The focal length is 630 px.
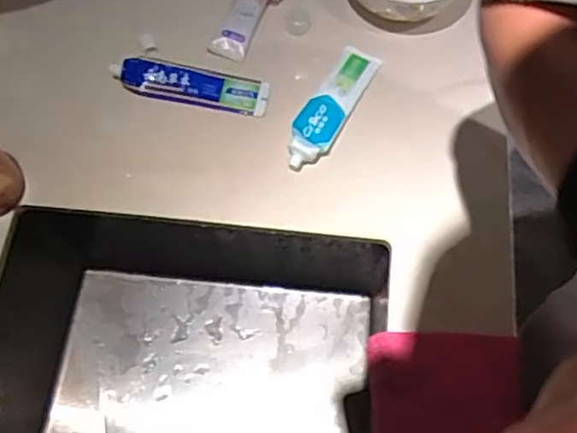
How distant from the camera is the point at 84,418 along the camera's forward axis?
0.793m

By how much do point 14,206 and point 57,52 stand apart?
19.2 cm

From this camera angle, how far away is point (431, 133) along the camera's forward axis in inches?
26.29

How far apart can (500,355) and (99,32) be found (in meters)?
0.545

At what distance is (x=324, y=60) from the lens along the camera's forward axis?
705mm

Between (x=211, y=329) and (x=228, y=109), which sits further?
(x=211, y=329)

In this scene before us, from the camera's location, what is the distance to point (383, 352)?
0.583 metres

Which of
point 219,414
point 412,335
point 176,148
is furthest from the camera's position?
point 219,414

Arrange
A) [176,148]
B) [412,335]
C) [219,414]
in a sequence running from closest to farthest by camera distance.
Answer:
[412,335] < [176,148] < [219,414]

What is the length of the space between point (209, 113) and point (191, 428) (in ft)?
1.250

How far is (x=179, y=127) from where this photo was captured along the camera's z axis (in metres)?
0.678

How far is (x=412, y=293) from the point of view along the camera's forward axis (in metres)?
0.609

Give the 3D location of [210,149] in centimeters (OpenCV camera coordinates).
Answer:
(-8.1, -7.1, 66.6)

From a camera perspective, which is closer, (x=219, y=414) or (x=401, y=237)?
(x=401, y=237)

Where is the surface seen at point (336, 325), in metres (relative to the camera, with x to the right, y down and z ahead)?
(0.063, 0.141, 0.824)

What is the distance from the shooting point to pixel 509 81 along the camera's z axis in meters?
0.315

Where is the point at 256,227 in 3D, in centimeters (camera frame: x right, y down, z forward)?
(-3.2, 1.0, 63.1)

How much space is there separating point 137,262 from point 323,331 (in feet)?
0.843

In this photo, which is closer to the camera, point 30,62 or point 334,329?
point 30,62

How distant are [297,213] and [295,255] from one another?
10.1cm

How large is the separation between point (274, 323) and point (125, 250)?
21.0 cm

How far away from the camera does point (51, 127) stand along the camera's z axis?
686mm

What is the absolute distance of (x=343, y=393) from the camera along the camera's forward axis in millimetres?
789
